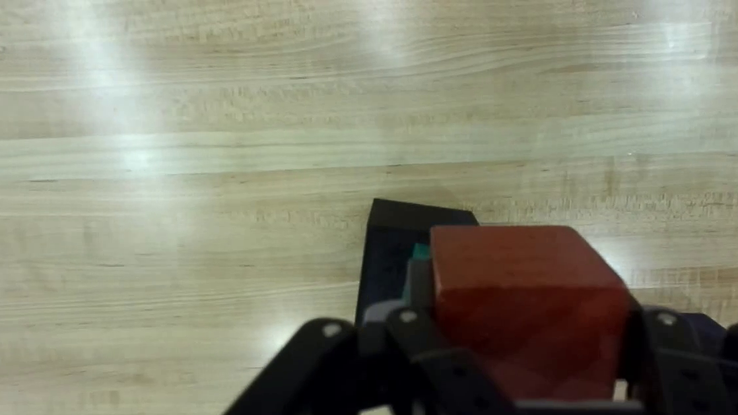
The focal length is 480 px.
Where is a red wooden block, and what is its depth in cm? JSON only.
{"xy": [533, 305], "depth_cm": 12.8}
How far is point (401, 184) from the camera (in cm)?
31.7
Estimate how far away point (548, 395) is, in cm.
13.7
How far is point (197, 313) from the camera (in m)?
0.342
